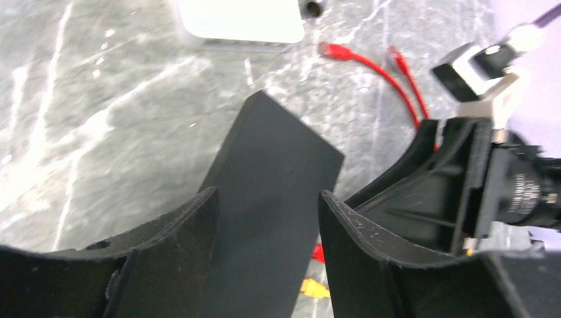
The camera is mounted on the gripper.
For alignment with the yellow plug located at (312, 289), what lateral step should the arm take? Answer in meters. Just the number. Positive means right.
+0.033
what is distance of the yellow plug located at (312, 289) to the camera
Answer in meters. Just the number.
0.233
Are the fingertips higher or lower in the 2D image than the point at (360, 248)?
higher
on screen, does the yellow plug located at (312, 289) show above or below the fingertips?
below
